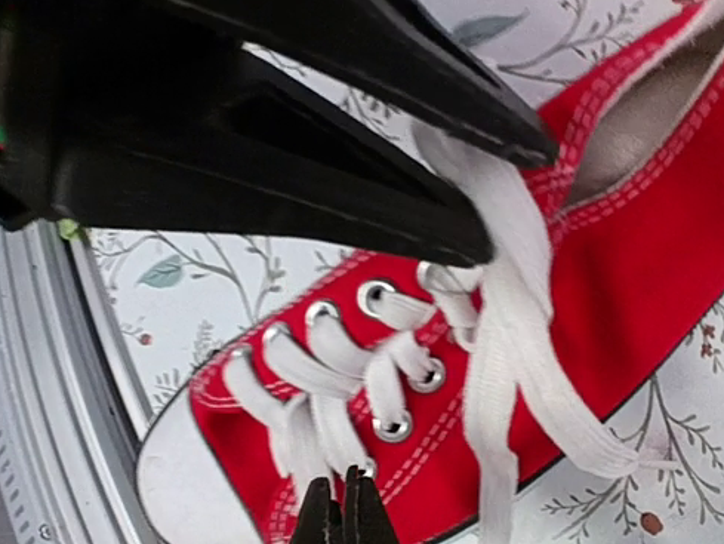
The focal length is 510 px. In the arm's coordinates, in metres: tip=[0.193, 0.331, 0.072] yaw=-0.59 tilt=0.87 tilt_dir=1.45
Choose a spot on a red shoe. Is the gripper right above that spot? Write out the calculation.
Red shoe: pixel (684, 126)
Going straight down, the gripper lands at: (404, 472)
Offset right in the image ≈ 0.081 m
Offset up in the image ≈ 0.073 m
Image right, in the arm's axes = (cos(yaw), sin(yaw)) = (cos(-0.59), sin(-0.59)) = (0.831, -0.556)
Image up, in the arm's axes = (-sin(yaw), cos(yaw)) = (0.556, 0.831)
Move = offset right * image right + offset up * image up = 0.081 * (0.831, -0.556) + 0.073 * (0.556, 0.831) = (0.108, 0.016) m
Goal = tip + move = (0.193, 0.331) + (0.108, 0.016) = (0.301, 0.347) m
Distance to move = sqrt(0.108^2 + 0.016^2) = 0.109 m
Lined up (within 0.02 m)? 0.109 >= 0.02, so no
